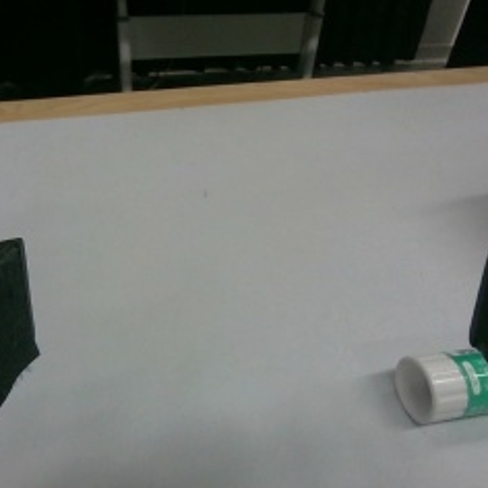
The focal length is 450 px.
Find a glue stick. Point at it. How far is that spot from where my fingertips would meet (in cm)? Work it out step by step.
Where the fingertips would meet: pixel (247, 270), depth ~ 11.4 cm
Glue stick: pixel (451, 387), depth ~ 16.8 cm
Forward = object depth - fingertip depth = 16.8 - 11.4 = 5.4 cm
Right of the fingertips ~ 8.2 cm
Down from the fingertips ~ 4.8 cm
Total distance = sqrt(forward**2 + right**2 + down**2) = sqrt(5.4**2 + 8.2**2 + 4.8**2) = 10.9 cm
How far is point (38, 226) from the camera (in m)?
0.266
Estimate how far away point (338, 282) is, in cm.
24.2
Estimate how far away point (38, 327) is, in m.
0.208
